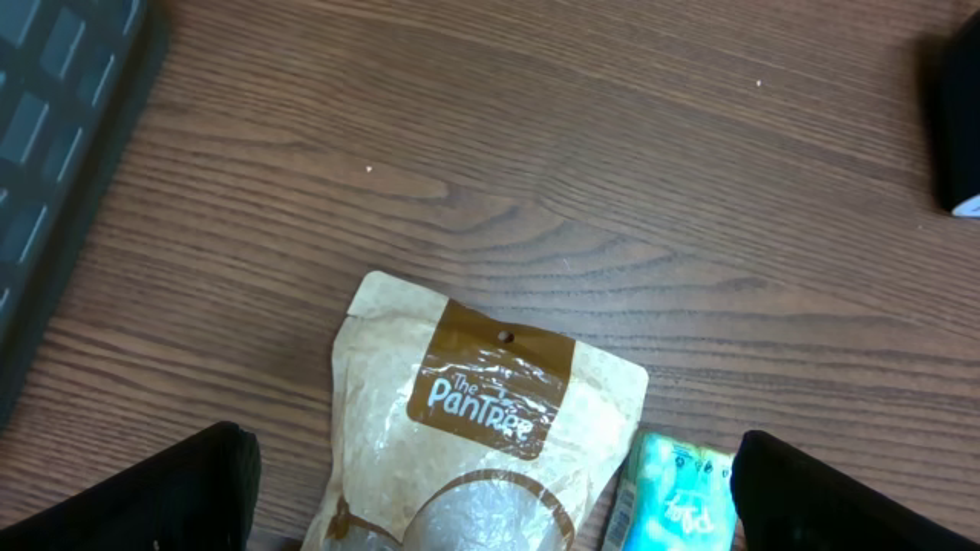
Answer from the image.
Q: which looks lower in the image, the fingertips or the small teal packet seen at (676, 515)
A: The small teal packet seen at (676, 515).
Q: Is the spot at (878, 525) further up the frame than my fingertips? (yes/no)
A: No.
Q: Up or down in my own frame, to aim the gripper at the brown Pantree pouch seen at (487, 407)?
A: down
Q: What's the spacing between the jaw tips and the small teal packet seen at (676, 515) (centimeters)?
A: 17.7
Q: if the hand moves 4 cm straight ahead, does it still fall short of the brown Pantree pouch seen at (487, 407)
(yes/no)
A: Yes.
